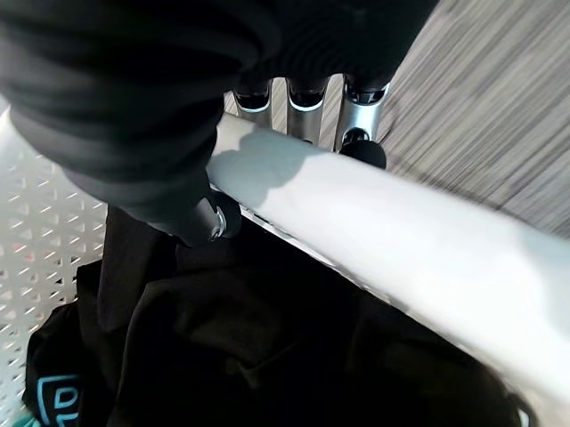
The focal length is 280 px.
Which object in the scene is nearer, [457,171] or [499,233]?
[499,233]

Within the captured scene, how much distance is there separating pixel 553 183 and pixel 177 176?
70.5cm

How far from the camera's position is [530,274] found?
0.068 meters

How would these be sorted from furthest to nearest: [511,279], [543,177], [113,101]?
[543,177] → [511,279] → [113,101]

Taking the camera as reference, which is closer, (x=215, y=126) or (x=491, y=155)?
(x=215, y=126)

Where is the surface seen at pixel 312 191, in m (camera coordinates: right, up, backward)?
(0.012, 0.011, -0.086)

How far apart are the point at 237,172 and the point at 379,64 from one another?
2.15 inches

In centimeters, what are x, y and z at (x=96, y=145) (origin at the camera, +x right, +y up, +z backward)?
(-3.3, 1.5, -5.3)

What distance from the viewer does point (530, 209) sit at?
0.532 meters

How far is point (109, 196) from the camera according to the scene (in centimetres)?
6.8

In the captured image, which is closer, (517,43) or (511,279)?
(511,279)

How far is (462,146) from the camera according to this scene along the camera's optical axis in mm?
630

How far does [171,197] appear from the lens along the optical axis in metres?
0.072

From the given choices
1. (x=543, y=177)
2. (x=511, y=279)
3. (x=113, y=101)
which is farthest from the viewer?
(x=543, y=177)

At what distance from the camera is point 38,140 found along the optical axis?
5.6cm

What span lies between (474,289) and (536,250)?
1.8 cm

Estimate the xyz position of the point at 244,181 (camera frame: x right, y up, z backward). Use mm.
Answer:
(-10, 17, -102)

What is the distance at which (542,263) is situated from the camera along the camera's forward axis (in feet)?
0.226

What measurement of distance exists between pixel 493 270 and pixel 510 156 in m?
0.671

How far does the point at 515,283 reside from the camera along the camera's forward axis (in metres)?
0.069

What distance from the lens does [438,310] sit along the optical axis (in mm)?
76

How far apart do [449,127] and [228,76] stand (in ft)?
2.502

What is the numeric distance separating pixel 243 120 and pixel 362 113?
45 mm
